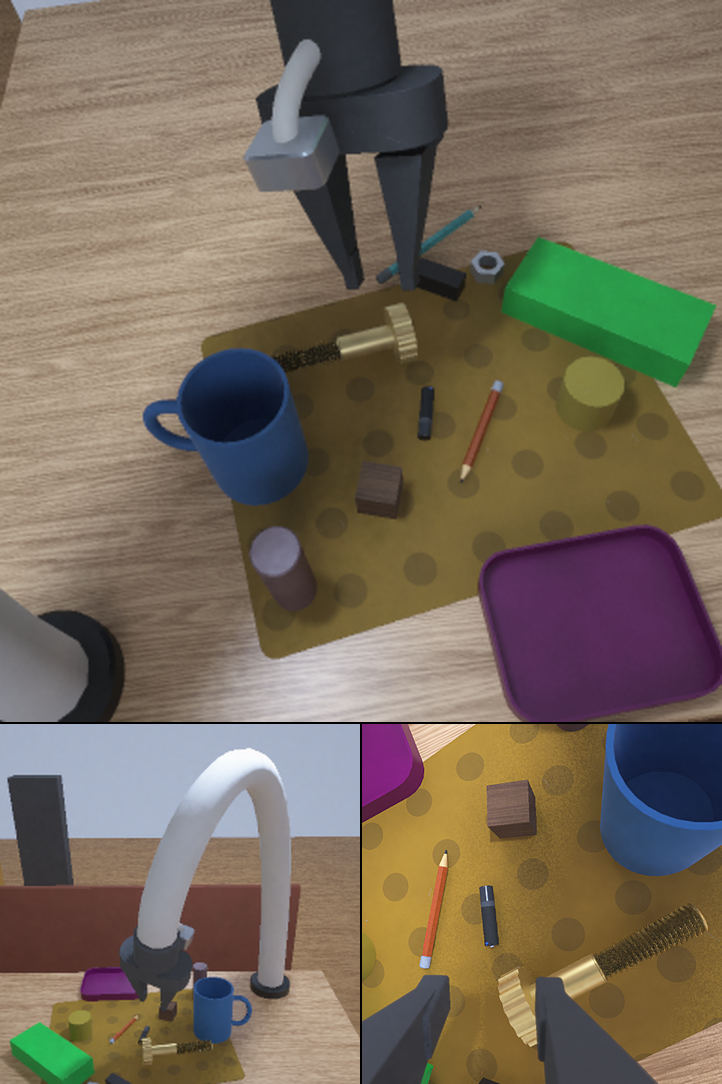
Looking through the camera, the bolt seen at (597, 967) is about 19.1 centimeters away.
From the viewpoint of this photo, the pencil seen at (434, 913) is 23.8 centimeters away.
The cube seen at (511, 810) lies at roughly 21.3 centimeters from the camera.
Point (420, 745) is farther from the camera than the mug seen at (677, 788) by 4.0 centimeters.
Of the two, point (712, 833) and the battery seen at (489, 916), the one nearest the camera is point (712, 833).
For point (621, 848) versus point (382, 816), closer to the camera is point (621, 848).
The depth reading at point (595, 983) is 19.3 centimeters.
